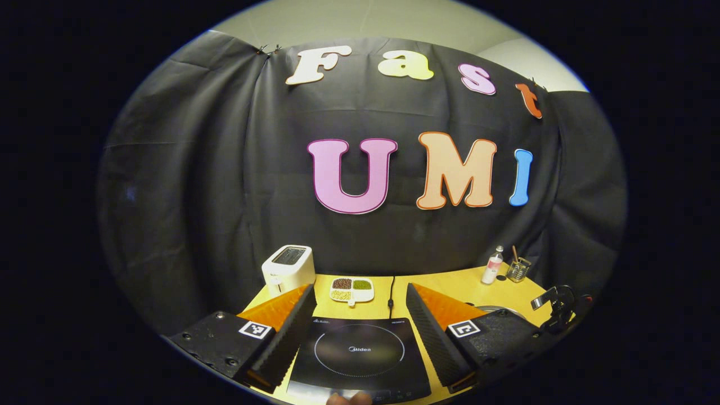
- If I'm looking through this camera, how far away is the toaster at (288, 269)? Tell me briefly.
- The toaster at (288, 269) is at a depth of 47.5 centimeters.
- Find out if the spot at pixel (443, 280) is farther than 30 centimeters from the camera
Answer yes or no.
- Yes.
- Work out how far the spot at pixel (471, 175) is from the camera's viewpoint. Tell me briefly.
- The spot at pixel (471, 175) is at a depth of 58.0 centimeters.
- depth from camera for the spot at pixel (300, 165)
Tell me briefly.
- The camera is separated from the spot at pixel (300, 165) by 62.2 centimeters.
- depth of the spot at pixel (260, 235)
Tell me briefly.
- Along the camera's viewing axis, the spot at pixel (260, 235) is 66.0 centimeters out.
